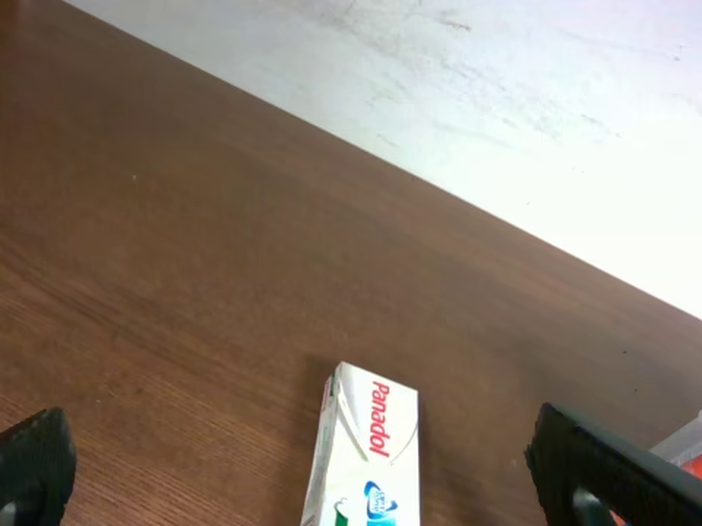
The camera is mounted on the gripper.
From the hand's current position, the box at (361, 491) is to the right.
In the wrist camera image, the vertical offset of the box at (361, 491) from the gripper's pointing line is 12.2cm down.
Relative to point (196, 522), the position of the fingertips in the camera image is higher.
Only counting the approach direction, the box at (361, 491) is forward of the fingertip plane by 8.2cm.
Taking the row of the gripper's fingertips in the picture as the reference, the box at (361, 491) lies below it.
